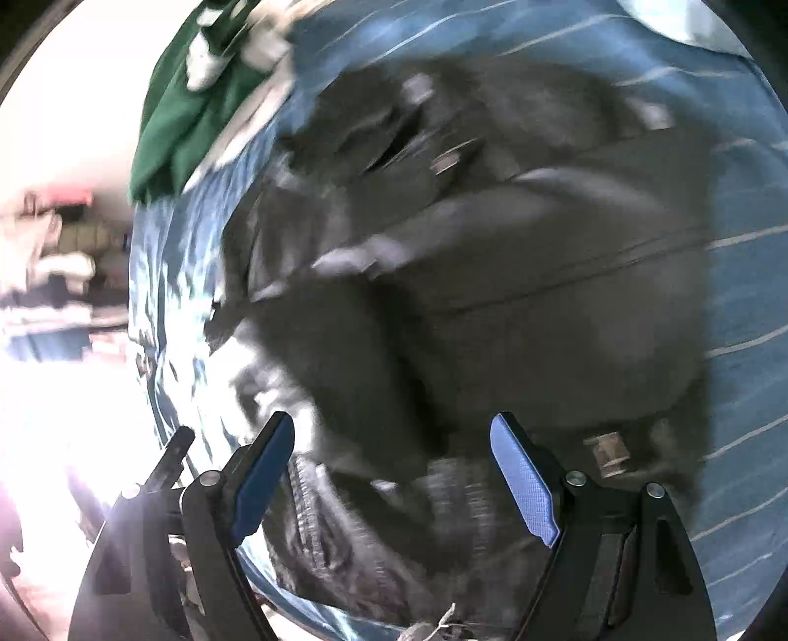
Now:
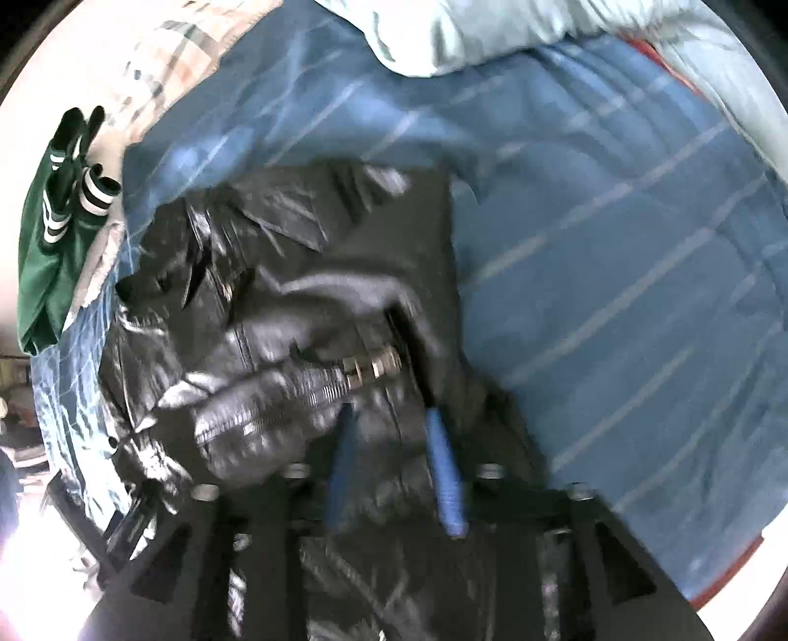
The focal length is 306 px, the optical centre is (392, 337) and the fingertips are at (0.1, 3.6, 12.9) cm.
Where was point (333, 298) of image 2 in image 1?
[584, 197]
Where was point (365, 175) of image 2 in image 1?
[620, 99]
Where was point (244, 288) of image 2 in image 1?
[468, 166]
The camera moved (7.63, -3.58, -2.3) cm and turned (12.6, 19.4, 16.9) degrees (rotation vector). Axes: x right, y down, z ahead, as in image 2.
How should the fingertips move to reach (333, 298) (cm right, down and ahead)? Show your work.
Match in image 1: (584, 197)
Lens distortion: too large to triangulate
Depth ~ 18.8 cm
Right of the camera = (x - centre x) * depth / focal length = (333 - 392) * 18.8 / 306 = -3.6 cm
Down from the camera = (y - centre y) * depth / focal length = (298 - 337) * 18.8 / 306 = -2.4 cm
Offset = (right, down, depth) - fingertips = (-3.6, -2.4, 18.8) - (0.1, 3.6, 12.9) = (-3.7, -6.0, 5.9) cm
Between the fingers? no
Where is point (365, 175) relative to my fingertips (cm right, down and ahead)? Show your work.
Match in image 1: (620, 99)
Lens distortion: too large to triangulate
Depth ~ 19.6 cm
Right of the camera ~ -1.9 cm
Down from the camera ~ -11.6 cm
Offset = (right, down, depth) - fingertips = (-1.9, -11.6, 19.6) - (0.1, 3.6, 12.9) = (-2.0, -15.2, 6.7) cm
Between the fingers? no
